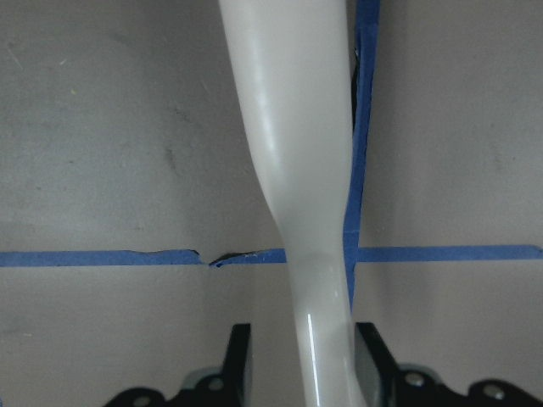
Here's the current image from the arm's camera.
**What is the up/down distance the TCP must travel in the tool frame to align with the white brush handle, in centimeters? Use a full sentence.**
Measured in the wrist cam image, the white brush handle's vertical distance from the end effector's aim line is 11.2 centimetres up.

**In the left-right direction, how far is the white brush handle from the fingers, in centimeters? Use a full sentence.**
The off-center distance of the white brush handle from the gripper centerline is 0.8 centimetres left.

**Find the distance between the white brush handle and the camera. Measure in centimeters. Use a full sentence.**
The scene depth at the white brush handle is 12.3 centimetres.

